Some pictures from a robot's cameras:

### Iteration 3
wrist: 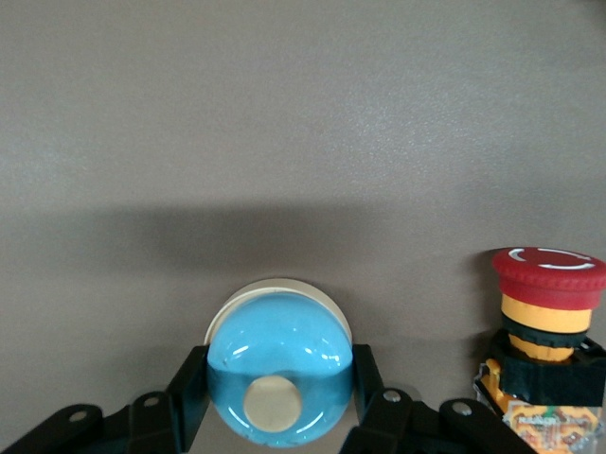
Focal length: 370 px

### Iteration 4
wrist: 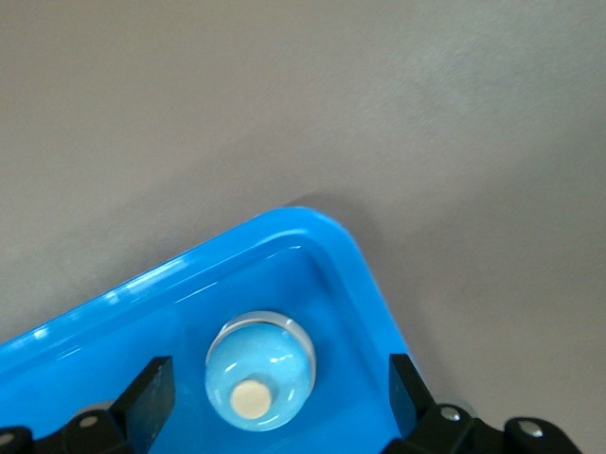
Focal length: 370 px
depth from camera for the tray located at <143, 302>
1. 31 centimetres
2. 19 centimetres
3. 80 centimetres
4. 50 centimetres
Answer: 2
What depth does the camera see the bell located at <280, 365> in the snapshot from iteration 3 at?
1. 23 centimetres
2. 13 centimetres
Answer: 2
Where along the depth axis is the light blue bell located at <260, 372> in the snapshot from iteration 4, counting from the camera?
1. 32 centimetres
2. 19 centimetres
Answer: 2
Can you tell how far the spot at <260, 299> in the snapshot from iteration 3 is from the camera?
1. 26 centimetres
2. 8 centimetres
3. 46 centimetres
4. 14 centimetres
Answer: 4
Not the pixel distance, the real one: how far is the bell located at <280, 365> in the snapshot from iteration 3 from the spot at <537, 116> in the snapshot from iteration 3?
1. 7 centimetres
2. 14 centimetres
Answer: 2
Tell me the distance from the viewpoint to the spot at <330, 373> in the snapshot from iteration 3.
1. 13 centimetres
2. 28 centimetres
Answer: 1
